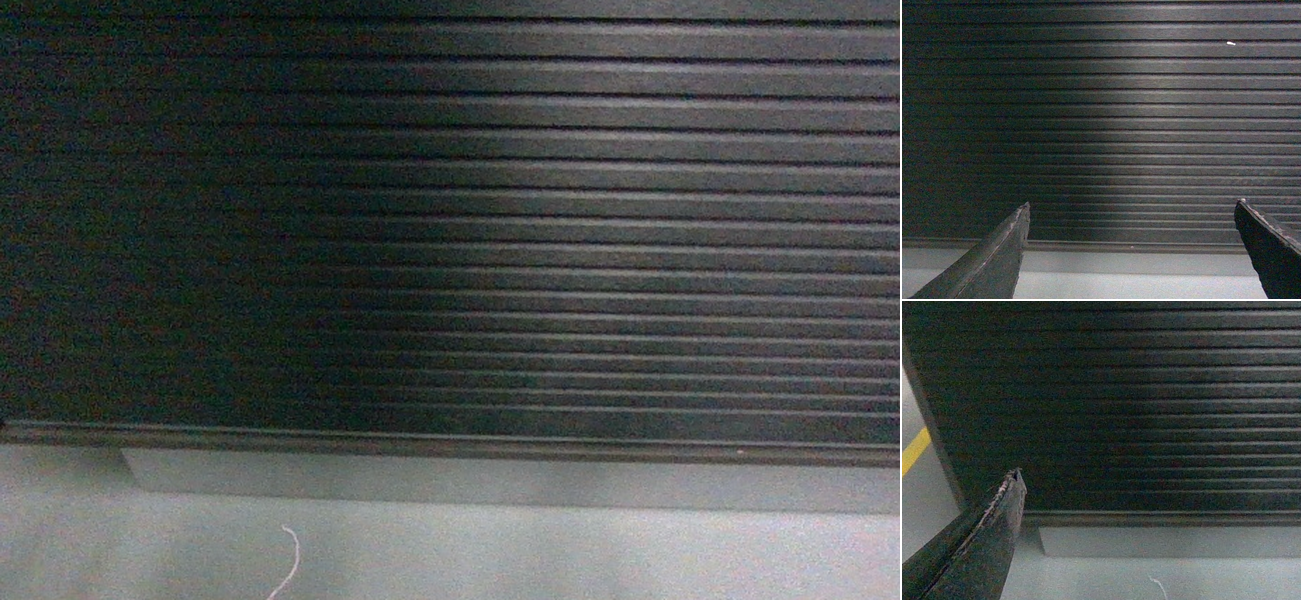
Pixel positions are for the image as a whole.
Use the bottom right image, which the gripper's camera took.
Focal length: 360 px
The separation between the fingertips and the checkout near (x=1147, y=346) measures 32.5 centimeters.
